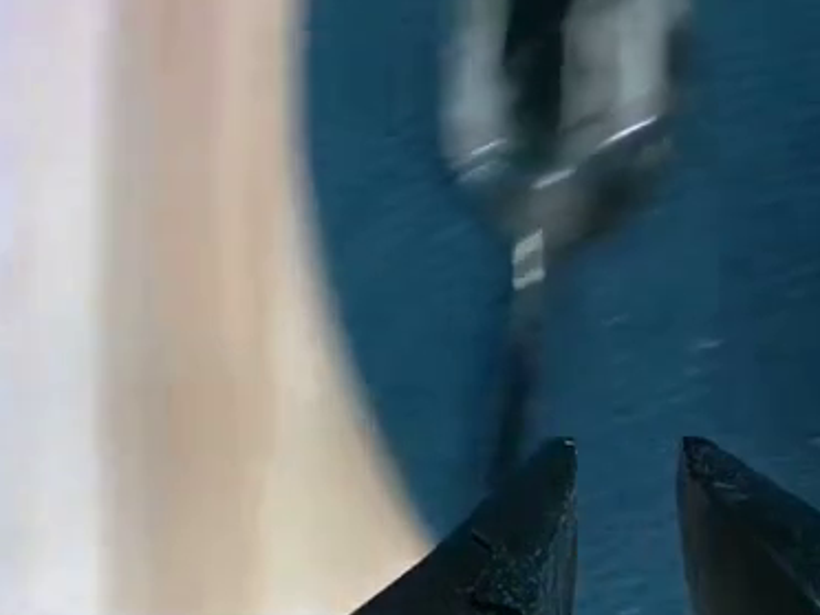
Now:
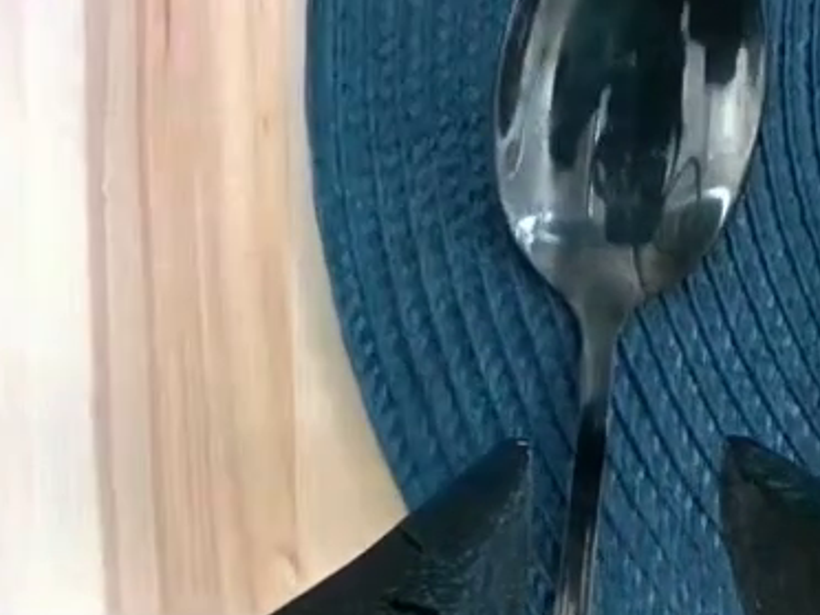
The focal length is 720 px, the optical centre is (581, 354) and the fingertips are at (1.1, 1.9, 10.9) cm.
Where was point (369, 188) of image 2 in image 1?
[340, 137]
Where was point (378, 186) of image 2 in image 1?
[347, 135]
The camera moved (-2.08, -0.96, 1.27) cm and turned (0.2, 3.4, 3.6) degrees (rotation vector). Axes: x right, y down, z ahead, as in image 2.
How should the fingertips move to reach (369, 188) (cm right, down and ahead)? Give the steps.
In image 1: (340, 137)
Lens distortion: small
With the camera's turn undone = (340, 137) rotated by (-0.2, -3.4, -3.6) degrees = (278, 152)
Parallax in x = 278 - 369 = -91 px
Pixels from centre = 278 - 581 = -303 px
Depth = (focal length × move right - pixels from centre × move ahead) / parallax = (720 × (-2.08) - (-303) × 1.27) / (-91) = (-1497.6 - (-384.81)) / (-91) = -1112.79 / (-91) = 12.2 cm
Right of the camera = (x - centre x) × depth / focal length = (369 - 581) × 12.2 / 720 = -3.6 cm
Down from the camera = (y - centre y) × depth / focal length = (188 - 354) × 12.2 / 720 = -2.8 cm
Offset = (right, down, depth) - fingertips = (-3.6, -2.8, 12.2) - (1.1, 1.9, 10.9) = (-4.7, -4.7, 1.3) cm
Would closing now pinch that exact spot? no
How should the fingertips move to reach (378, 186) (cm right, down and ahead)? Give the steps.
In image 1: (347, 135)
Lens distortion: small
With the camera's turn undone = (347, 135) rotated by (-0.2, -3.4, -3.6) degrees = (285, 150)
Parallax in x = 285 - 378 = -93 px
Pixels from centre = 285 - 581 = -296 px
Depth = (focal length × move right - pixels from centre × move ahead) / parallax = (720 × (-2.08) - (-296) × 1.27) / (-93) = (-1497.6 - (-375.92)) / (-93) = -1121.68 / (-93) = 12.1 cm
Right of the camera = (x - centre x) × depth / focal length = (378 - 581) × 12.1 / 720 = -3.4 cm
Down from the camera = (y - centre y) × depth / focal length = (186 - 354) × 12.1 / 720 = -2.8 cm
Offset = (right, down, depth) - fingertips = (-3.4, -2.8, 12.1) - (1.1, 1.9, 10.9) = (-4.5, -4.7, 1.2) cm
Would closing now pinch that exact spot? no
